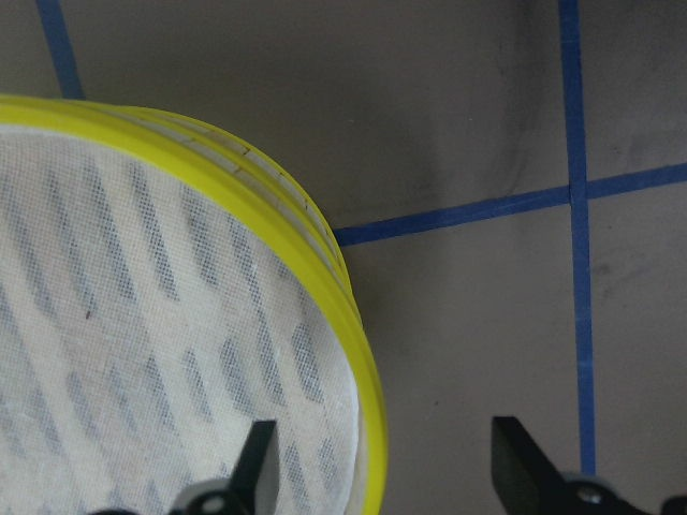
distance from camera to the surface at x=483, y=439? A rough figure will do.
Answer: 301 millimetres
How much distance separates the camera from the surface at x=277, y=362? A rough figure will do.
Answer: 181 millimetres
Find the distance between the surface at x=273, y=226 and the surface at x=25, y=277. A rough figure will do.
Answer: 96 millimetres
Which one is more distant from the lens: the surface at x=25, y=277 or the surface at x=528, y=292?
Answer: the surface at x=528, y=292
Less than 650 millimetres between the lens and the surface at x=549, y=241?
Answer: yes
